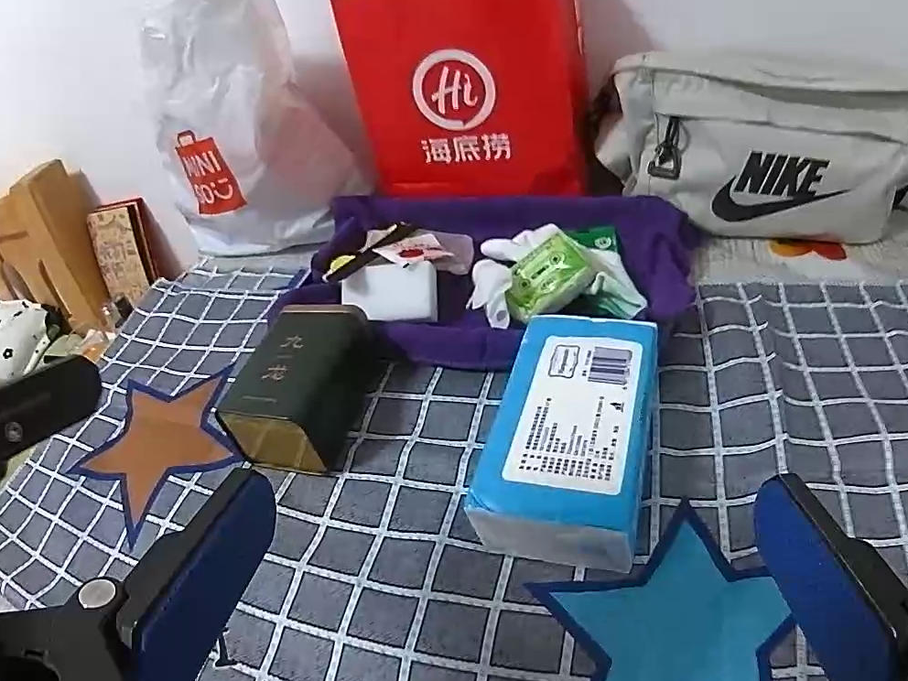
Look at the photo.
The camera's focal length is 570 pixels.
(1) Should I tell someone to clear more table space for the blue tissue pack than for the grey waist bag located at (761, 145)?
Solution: no
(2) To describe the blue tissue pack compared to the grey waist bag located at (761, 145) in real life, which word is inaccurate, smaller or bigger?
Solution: bigger
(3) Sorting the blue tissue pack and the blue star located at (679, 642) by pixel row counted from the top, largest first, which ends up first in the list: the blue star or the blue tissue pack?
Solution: the blue star
